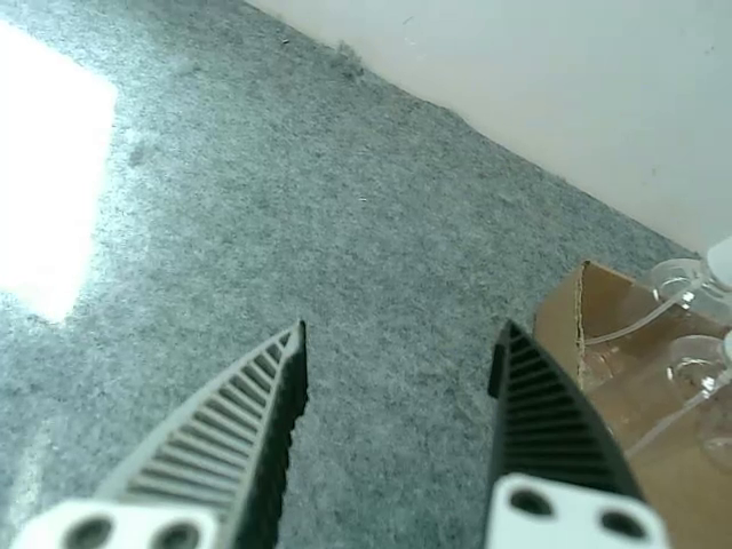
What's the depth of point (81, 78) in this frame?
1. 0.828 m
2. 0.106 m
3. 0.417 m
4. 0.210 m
3.
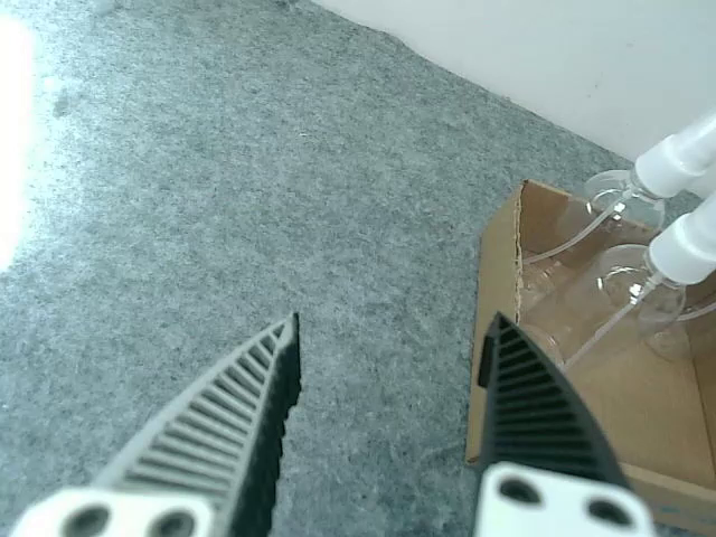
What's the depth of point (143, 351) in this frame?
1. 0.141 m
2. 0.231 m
2.
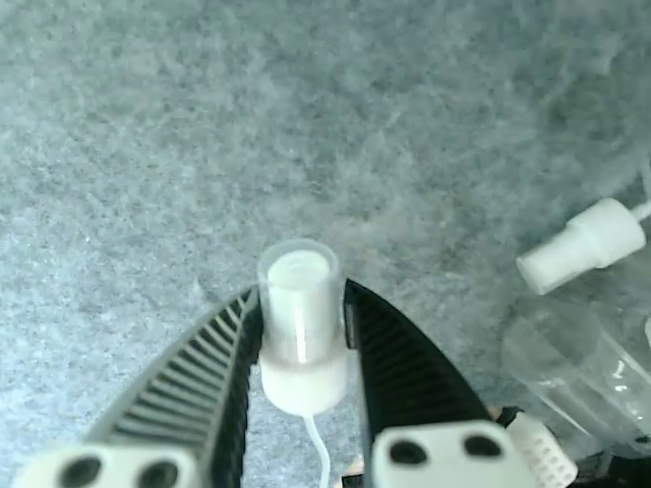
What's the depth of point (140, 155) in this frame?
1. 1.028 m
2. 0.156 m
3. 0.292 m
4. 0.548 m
2.
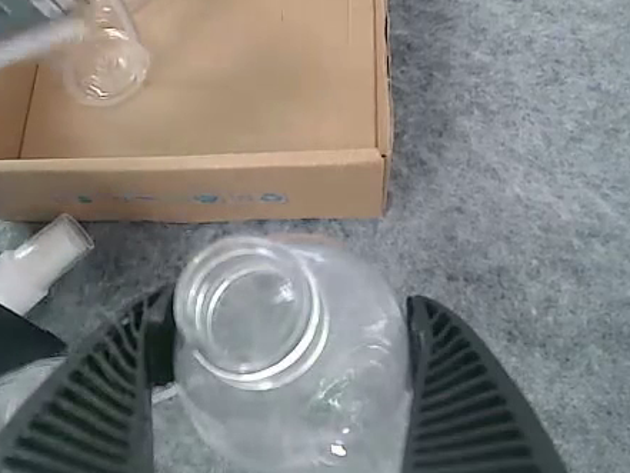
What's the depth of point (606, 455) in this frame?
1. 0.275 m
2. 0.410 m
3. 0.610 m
1.
